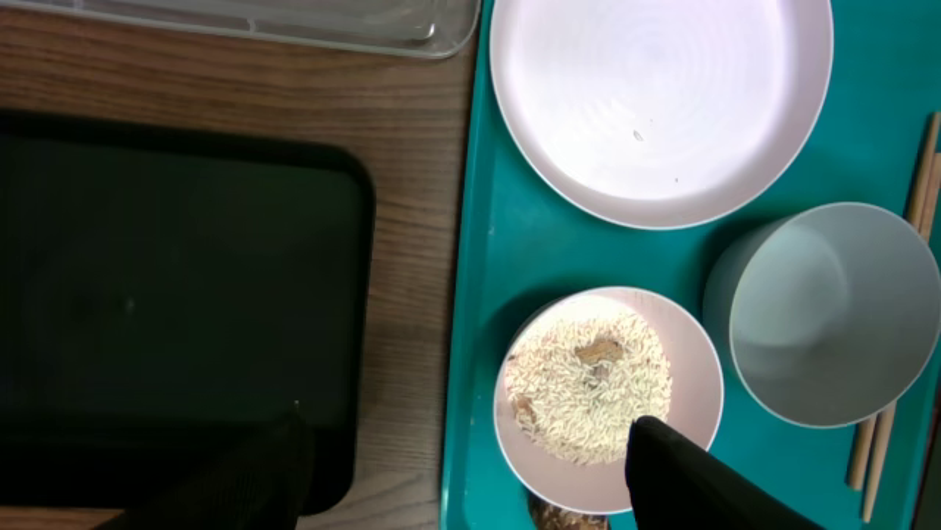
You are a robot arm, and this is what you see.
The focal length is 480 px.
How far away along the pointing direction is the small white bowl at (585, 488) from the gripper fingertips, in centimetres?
about 11.0cm
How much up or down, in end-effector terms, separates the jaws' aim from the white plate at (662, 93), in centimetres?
4.2cm up
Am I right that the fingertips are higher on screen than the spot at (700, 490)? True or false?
true
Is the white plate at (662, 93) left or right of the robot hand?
right
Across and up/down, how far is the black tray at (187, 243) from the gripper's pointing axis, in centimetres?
15.4cm left, 2.9cm down
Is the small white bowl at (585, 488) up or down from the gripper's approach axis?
down
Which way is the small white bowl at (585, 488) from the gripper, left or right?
right
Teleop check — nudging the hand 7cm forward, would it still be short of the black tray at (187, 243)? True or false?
true
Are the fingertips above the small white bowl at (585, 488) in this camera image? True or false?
true
